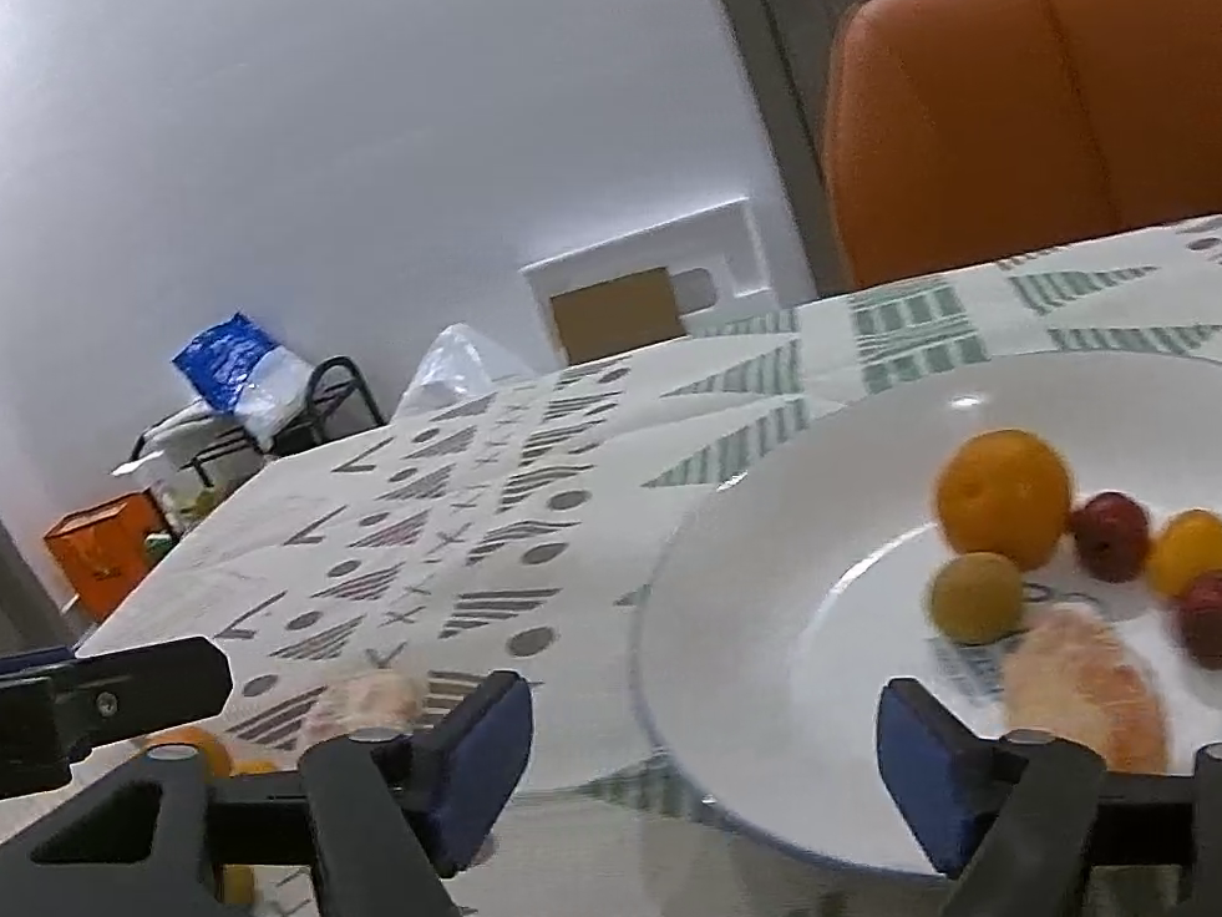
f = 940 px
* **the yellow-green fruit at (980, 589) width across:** 2.7 centimeters
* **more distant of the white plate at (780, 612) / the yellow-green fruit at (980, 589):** the white plate
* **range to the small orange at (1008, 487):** 25.4 centimeters
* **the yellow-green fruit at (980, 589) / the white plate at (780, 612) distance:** 6.5 centimeters
